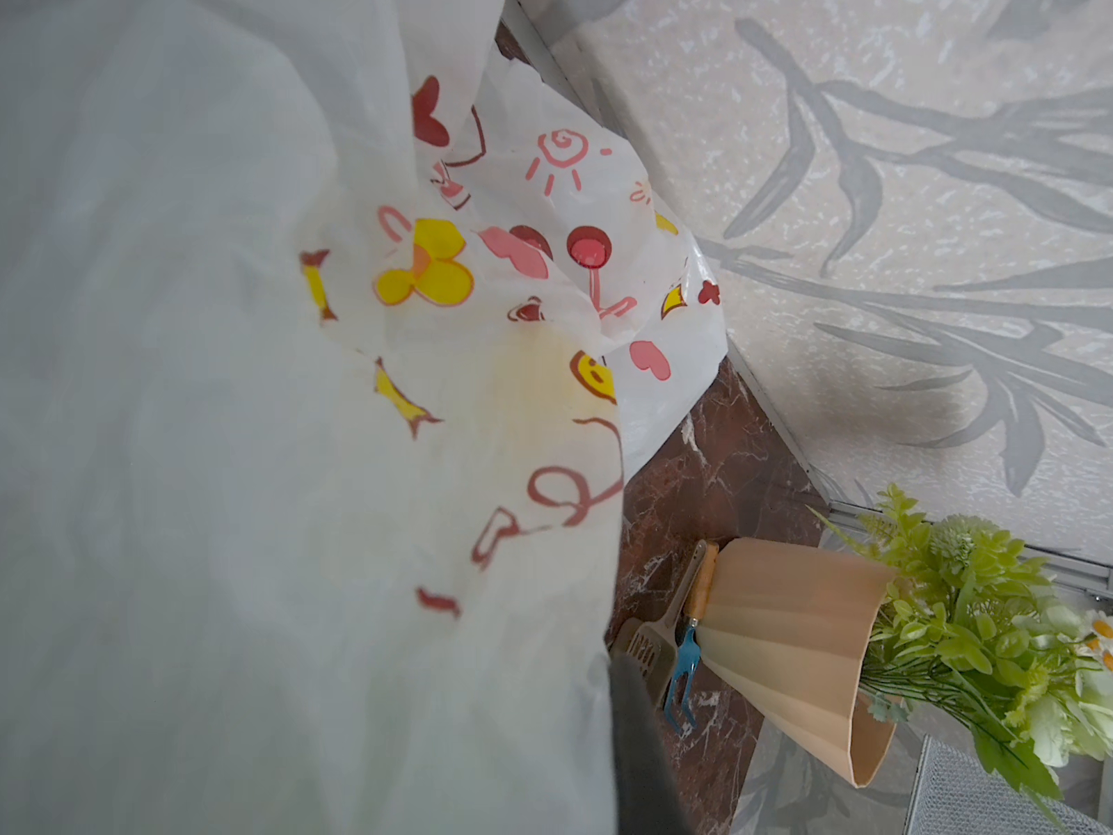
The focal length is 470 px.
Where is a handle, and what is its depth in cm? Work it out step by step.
Position in the image: (699, 598)
Edge pixels: (695, 619), (709, 542)
Size in pixels = sqrt((709 - 695)^2 + (619 - 542)^2) = 78 px
True size ≈ 8.2 cm
Distance = focal length * true size / size in pixels = 470 * 8.2 / 78 = 49.4 cm
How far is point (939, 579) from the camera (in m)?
0.400
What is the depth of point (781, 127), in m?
0.334
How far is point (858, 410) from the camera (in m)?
0.588
